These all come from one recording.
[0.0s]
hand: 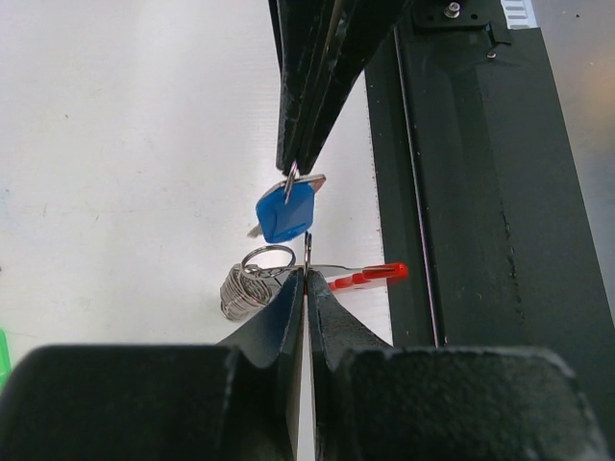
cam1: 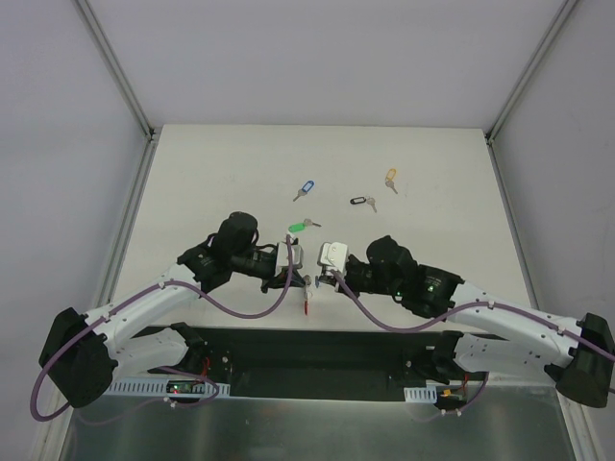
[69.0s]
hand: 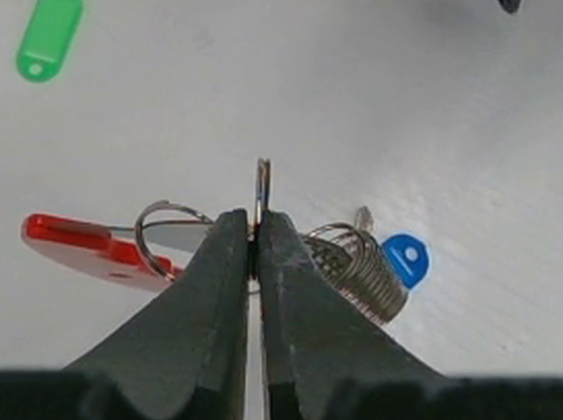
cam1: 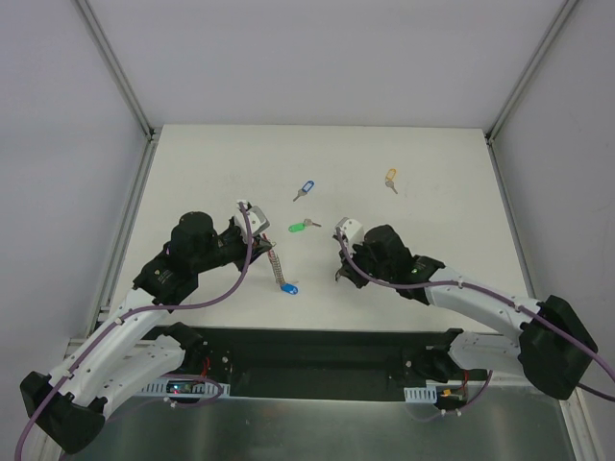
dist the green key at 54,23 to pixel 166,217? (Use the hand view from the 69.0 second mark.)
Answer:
10.6cm
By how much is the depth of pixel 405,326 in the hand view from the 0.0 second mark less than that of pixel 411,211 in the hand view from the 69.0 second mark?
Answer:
6.8cm
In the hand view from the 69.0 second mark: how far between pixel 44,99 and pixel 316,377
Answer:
31.5cm
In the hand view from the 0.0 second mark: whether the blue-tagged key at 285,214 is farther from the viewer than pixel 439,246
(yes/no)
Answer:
no
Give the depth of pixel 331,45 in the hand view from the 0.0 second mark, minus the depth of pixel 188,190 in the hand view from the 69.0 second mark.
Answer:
-26.6cm
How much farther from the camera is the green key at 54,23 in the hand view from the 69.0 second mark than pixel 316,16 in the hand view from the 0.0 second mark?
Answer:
28.4cm
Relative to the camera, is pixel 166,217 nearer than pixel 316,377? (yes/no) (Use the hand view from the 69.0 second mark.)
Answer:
no
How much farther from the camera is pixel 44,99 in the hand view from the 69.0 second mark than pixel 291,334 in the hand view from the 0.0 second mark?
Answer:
27.8cm
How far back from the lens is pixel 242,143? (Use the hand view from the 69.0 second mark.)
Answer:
35.8cm
